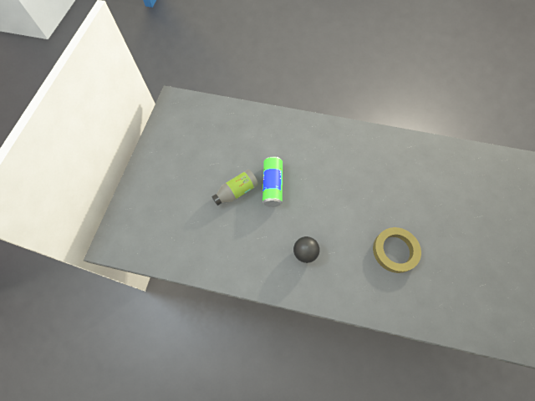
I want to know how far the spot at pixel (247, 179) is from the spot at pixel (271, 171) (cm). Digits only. 6.9
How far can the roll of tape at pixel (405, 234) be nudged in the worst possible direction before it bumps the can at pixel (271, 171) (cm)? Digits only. 26.2
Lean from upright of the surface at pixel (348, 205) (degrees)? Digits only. 90
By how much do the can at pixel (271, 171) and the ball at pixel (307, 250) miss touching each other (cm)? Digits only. 10.9
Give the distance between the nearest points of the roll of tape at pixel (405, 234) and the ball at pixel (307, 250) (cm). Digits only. 14.5
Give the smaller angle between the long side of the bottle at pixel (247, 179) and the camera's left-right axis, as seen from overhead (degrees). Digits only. 35
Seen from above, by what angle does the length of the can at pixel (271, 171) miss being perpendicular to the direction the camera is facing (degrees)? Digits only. 89
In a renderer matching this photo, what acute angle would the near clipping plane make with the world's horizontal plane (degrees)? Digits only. 23
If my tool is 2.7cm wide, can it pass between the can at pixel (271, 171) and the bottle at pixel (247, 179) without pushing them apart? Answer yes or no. No.
